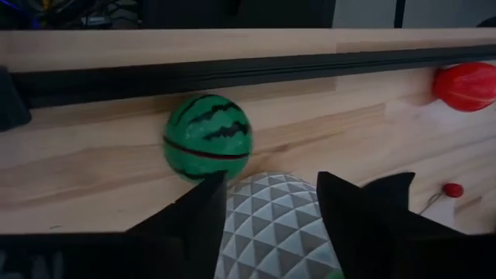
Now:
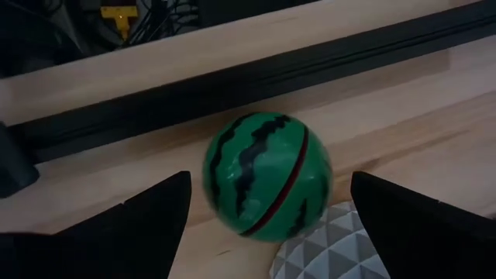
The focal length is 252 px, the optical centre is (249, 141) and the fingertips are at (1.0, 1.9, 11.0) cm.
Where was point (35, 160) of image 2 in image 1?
[29, 105]
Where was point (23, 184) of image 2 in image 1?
[15, 123]
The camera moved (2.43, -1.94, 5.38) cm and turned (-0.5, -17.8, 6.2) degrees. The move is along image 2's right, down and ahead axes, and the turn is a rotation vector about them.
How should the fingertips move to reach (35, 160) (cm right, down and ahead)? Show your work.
Match in image 1: (29, 105)
Lens distortion: small
Without the rotation = (29, 105) rotated by (0.5, 17.8, -6.2) degrees = (138, 125)
Parallax in x = 138 - 35 = 103 px
Pixels from centre = 138 - 249 = -111 px
Depth = (focal length · move right - pixels from centre · move ahead) / parallax = (252 · 2.43 - (-111) · 5.38) / 103 = (612.36 - (-597.18)) / 103 = 1209.54 / 103 = 11.7 cm
Right of the camera ≈ -10.1 cm
Down from the camera ≈ 0.9 cm
Offset = (right, down, depth) - fingertips = (-10.1, 0.9, 11.7) - (1.0, 1.9, 11.0) = (-11.1, -1.0, 0.7) cm
Between the fingers? no
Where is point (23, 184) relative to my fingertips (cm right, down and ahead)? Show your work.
Match in image 1: (15, 123)
Lens distortion: small
Without the rotation = (15, 123) rotated by (0.5, 17.8, -6.2) degrees = (130, 141)
Parallax in x = 130 - 23 = 107 px
Pixels from centre = 130 - 249 = -119 px
Depth = (focal length · move right - pixels from centre · move ahead) / parallax = (252 · 2.43 - (-119) · 5.38) / 107 = (612.36 - (-640.22)) / 107 = 1252.58 / 107 = 11.7 cm
Right of the camera ≈ -10.7 cm
Down from the camera ≈ 2.0 cm
Offset = (right, down, depth) - fingertips = (-10.7, 2.0, 11.7) - (1.0, 1.9, 11.0) = (-11.7, 0.1, 0.7) cm
Between the fingers? no
